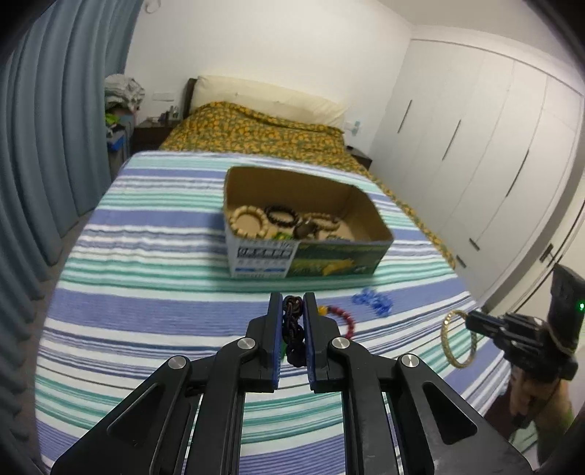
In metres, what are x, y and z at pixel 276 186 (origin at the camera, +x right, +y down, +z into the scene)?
(-0.028, -0.116, 0.458)

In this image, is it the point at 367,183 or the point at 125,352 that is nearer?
the point at 125,352

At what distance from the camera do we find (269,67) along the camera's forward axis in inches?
71.14

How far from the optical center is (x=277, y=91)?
75.57 inches

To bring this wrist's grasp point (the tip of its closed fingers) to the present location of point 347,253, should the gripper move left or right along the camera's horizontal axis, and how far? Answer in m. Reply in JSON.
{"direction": "right", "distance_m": 0.091}

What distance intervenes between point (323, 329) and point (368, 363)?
0.085ft

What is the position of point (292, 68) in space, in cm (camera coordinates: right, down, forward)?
(2.4, -183.4, 187.1)

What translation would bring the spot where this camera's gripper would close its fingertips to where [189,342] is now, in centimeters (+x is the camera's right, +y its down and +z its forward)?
(-12.0, 8.5, 10.2)

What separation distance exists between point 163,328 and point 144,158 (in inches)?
21.60

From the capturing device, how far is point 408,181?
7.258ft

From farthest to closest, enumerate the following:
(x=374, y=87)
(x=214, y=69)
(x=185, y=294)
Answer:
1. (x=374, y=87)
2. (x=214, y=69)
3. (x=185, y=294)

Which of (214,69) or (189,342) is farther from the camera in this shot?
(214,69)

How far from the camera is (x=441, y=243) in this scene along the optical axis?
50.09 inches

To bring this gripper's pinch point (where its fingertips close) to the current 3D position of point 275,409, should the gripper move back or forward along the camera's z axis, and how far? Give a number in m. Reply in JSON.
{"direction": "forward", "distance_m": 0.069}

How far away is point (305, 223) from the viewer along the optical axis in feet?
1.391

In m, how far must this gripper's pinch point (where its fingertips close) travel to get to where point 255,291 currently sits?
0.201

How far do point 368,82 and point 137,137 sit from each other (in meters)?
2.685

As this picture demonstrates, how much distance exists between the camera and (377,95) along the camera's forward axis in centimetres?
229.7

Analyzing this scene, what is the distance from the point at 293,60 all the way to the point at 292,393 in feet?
8.593

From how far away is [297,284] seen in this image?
352 mm

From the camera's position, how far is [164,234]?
1.145 feet

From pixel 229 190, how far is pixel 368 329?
35.8 cm

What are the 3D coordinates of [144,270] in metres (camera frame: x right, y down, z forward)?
(-0.217, 0.042, 0.283)

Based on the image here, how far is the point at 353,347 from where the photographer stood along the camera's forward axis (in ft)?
0.230

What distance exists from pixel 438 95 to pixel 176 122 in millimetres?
2775

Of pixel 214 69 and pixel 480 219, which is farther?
pixel 214 69

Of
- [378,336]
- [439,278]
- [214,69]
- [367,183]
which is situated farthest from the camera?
[214,69]
